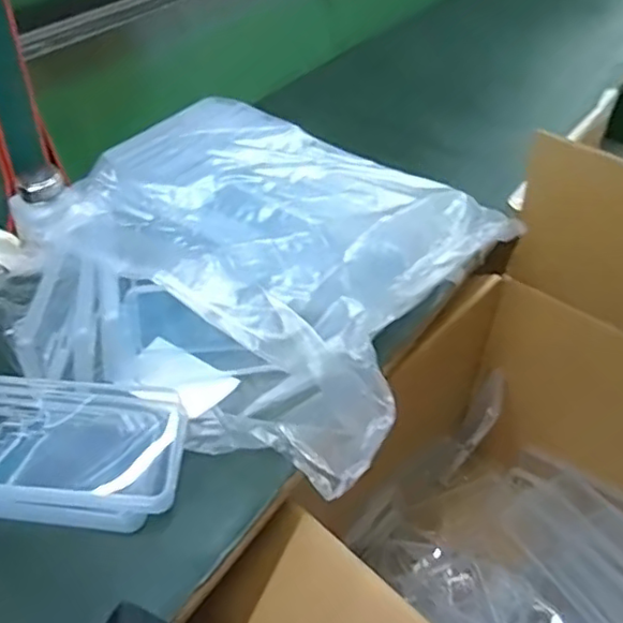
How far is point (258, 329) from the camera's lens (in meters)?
0.453

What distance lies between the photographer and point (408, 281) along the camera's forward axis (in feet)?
1.817

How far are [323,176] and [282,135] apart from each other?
0.299 feet

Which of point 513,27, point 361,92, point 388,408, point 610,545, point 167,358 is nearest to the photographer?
point 388,408

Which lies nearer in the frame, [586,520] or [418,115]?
[586,520]

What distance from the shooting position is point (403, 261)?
0.546 metres

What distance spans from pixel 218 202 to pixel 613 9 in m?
1.197

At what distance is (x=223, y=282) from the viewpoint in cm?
47.0

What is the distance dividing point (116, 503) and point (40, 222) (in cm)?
26.0

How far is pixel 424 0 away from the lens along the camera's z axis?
128.3 cm

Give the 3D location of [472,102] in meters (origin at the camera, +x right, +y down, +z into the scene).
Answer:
(0.262, -0.345, 1.055)

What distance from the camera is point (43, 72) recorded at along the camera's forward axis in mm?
1062

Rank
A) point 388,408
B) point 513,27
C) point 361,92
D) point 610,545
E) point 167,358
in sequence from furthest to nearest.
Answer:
point 513,27
point 361,92
point 610,545
point 167,358
point 388,408

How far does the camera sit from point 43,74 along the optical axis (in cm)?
106.4

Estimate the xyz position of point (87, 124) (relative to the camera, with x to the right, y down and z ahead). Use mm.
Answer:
(-426, -355, 1172)

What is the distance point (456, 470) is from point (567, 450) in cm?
13.7

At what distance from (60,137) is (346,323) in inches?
36.05

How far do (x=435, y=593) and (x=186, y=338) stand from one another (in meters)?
0.400

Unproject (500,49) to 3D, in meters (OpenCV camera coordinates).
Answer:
(0.359, -0.503, 1.228)

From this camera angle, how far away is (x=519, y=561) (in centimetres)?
78.1

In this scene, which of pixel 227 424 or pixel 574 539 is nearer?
pixel 227 424

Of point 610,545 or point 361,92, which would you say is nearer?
point 610,545

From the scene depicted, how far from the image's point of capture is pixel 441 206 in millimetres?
613
